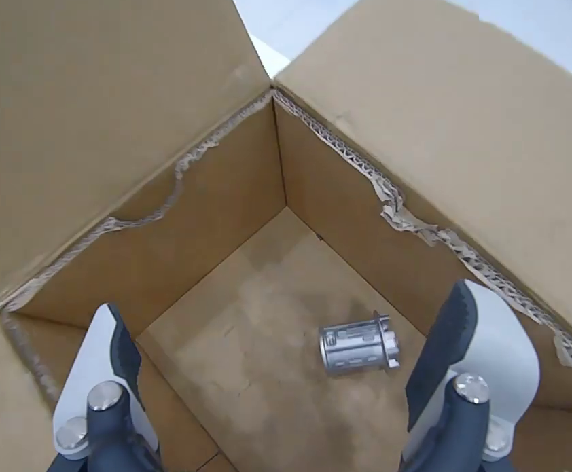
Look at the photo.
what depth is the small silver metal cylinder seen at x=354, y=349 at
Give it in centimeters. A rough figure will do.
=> 28 centimeters
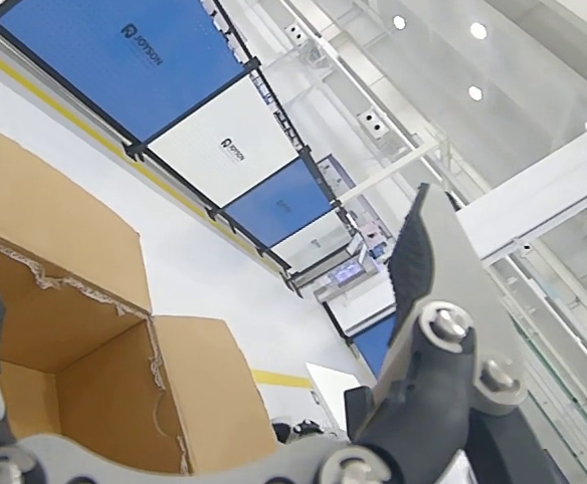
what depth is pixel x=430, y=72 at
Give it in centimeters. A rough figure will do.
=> 973 centimeters
